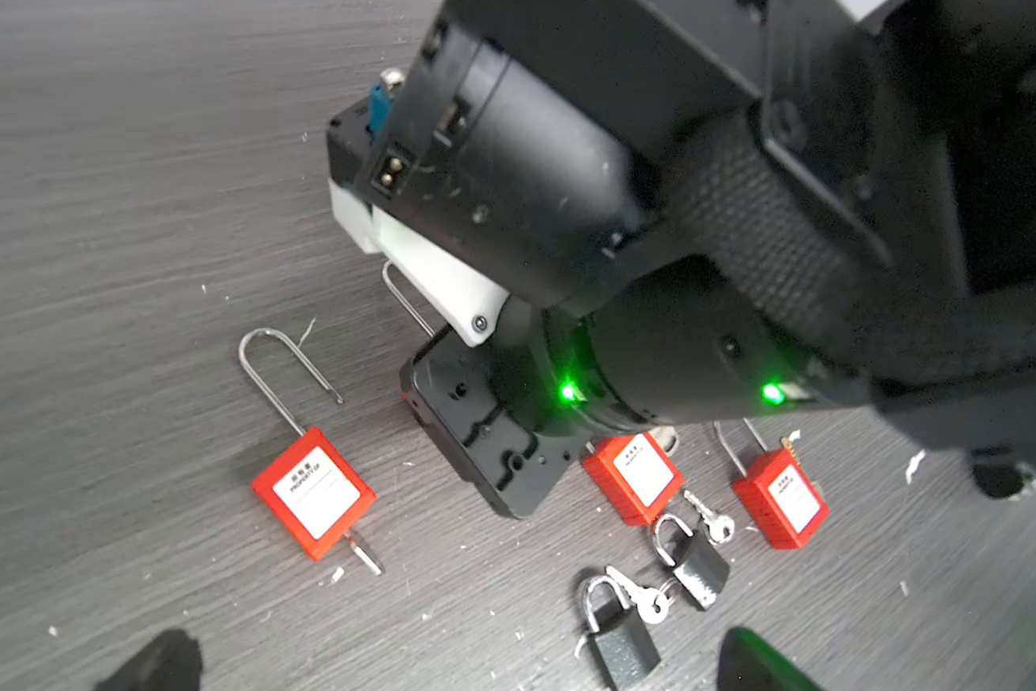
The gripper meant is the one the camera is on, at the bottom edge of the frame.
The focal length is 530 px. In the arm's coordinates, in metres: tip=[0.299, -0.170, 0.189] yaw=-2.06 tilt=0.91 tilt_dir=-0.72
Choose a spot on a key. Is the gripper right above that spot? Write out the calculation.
Key: pixel (365, 556)
Spot straight below the gripper: (339, 630)
Gap right in the picture ~ 0.009 m
Gap up in the picture ~ 0.031 m
Picture right, in the arm's axes = (cos(yaw), sin(yaw)) = (cos(-2.06), sin(-2.06)) = (-0.470, -0.883)
Picture up, in the arm's axes = (-sin(yaw), cos(yaw)) = (0.883, -0.470)
Move = gap right * picture right + gap up * picture up = 0.009 * (-0.470, -0.883) + 0.031 * (0.883, -0.470) = (0.023, -0.023) m
Target = tip + move = (0.299, -0.170) + (0.023, -0.023) = (0.322, -0.193) m
Length of the move = sqrt(0.023**2 + (-0.023)**2) = 0.033 m
Lined up (within 0.02 m)? 0.033 >= 0.02, so no
